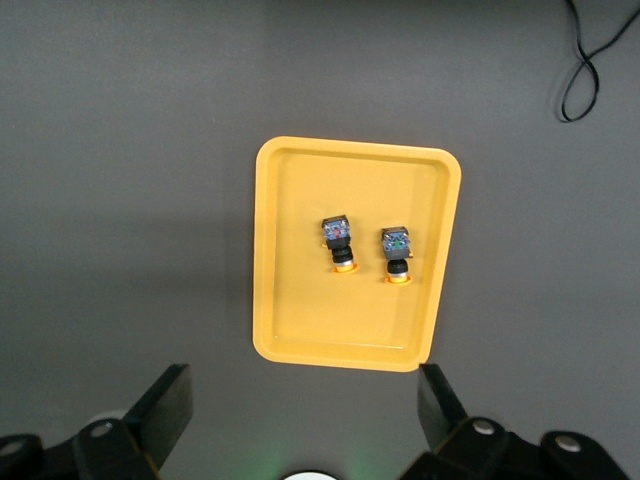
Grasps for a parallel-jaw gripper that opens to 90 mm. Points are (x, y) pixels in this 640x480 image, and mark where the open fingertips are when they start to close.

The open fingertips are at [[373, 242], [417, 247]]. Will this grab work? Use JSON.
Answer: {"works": true}

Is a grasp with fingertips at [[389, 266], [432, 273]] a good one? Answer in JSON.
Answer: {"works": false, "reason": "finger_hits_object"}

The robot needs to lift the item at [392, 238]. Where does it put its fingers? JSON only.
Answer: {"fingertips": [[376, 255], [416, 250]]}

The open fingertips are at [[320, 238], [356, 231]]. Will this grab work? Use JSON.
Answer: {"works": true}

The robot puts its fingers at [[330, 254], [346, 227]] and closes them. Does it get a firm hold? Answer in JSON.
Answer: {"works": false, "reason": "finger_hits_object"}

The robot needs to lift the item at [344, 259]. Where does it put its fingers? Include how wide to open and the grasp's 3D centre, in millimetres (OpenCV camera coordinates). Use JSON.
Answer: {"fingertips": [[321, 246], [357, 238]], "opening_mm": 53, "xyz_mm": [24, 1, 548]}

